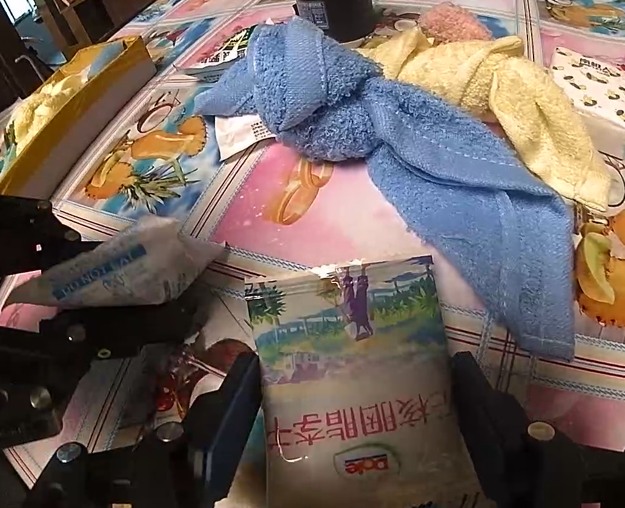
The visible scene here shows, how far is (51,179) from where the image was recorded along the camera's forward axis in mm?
237

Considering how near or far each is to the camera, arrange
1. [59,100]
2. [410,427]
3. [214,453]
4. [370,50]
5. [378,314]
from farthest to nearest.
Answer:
[59,100] → [370,50] → [378,314] → [410,427] → [214,453]

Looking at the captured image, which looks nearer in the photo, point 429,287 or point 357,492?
point 357,492

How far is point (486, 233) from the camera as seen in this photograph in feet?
0.439

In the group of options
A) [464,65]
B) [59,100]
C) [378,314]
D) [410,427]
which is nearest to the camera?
[410,427]

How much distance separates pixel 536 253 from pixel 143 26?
0.536 m

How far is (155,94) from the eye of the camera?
0.280 meters

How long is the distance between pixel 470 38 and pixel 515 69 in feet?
0.150

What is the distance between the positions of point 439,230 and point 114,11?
1960 millimetres

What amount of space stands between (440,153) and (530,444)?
11.7 centimetres

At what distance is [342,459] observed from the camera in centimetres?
9.8

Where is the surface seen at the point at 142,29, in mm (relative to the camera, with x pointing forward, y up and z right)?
(409, 306, -243)

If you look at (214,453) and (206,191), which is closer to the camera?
(214,453)

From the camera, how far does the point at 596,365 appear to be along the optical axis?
103mm

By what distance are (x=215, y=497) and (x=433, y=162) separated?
13.9cm

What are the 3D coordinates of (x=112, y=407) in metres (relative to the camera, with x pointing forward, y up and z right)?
(0.140, -0.067, -0.091)

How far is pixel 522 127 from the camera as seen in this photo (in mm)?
139

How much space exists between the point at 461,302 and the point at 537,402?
4.8 centimetres

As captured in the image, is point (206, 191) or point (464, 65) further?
point (206, 191)

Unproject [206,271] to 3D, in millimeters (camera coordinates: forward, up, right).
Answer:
(166, -8, -49)

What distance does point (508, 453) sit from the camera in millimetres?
64

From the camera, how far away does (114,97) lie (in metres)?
0.273

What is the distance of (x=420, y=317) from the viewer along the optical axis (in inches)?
4.67
